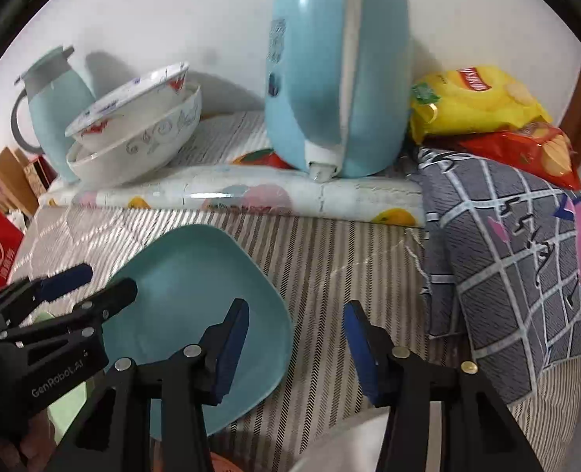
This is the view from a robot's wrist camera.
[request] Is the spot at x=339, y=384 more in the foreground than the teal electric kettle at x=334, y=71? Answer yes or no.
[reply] no
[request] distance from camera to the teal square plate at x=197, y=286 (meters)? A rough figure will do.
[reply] 0.17 m
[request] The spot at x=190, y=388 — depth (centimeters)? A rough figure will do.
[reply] 6 cm
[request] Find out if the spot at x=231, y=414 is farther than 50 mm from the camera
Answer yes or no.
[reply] yes
